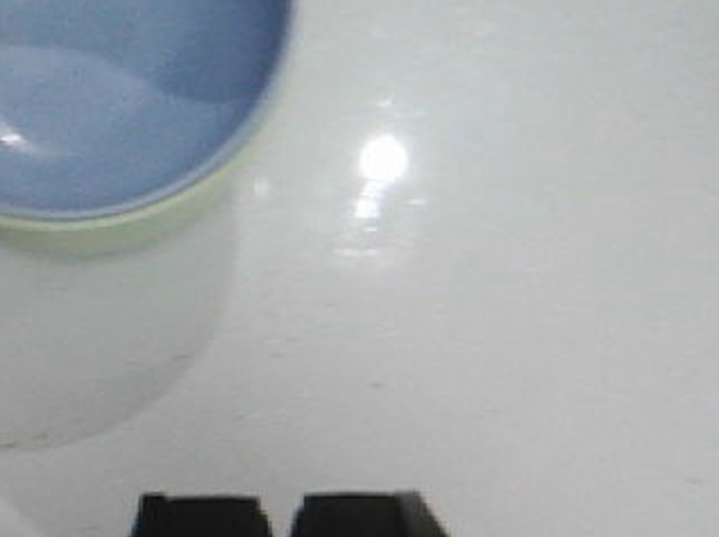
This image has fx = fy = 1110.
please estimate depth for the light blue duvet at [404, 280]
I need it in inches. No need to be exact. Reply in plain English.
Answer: I don't see the light blue duvet anywhere in the frame.
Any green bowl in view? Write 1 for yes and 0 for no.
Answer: 1
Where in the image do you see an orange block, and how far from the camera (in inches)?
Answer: I'd need a view that shows the orange block, and this one doesn't.
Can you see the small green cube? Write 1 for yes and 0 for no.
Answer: 0
